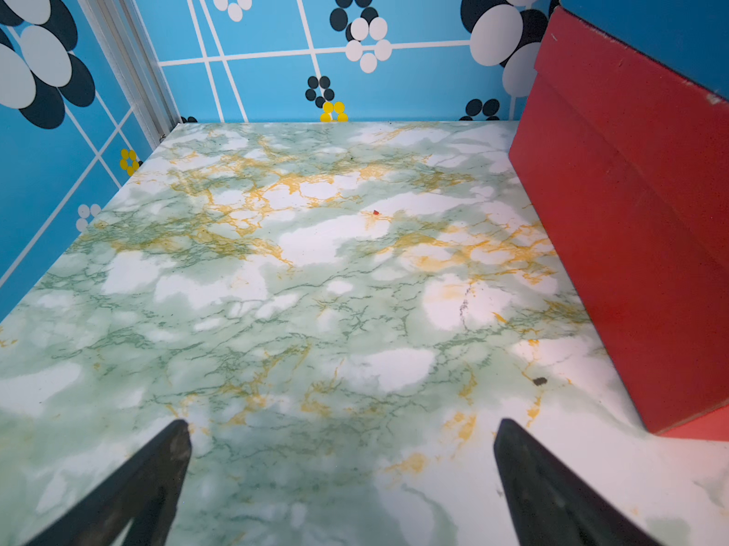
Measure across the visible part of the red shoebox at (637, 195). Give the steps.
Real size ≈ 17.4 cm
Edges: (637, 51), (637, 409)
Apparent size = 409 - 51 = 358 px
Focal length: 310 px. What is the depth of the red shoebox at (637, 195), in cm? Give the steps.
Depth = focal length · real size / apparent size = 310 · 17.4 / 358 = 15.1 cm
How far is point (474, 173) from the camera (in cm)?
30.4
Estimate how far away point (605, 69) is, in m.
0.184
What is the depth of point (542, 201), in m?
0.255
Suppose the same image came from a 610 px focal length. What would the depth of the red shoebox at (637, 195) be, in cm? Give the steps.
Depth = focal length · real size / apparent size = 610 · 17.4 / 358 = 29.6 cm
